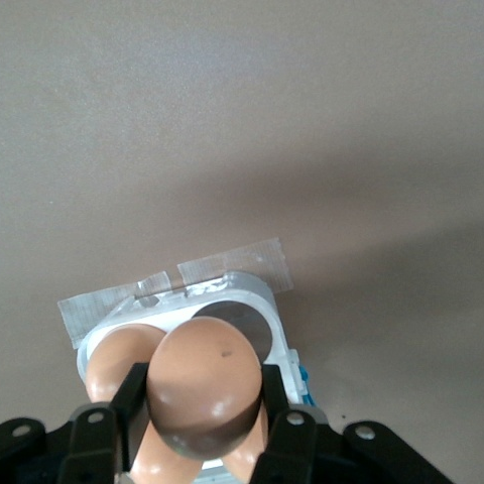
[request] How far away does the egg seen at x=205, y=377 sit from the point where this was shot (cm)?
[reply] 13.2 cm.
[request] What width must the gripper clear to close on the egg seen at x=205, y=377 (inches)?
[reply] 1.5 in.
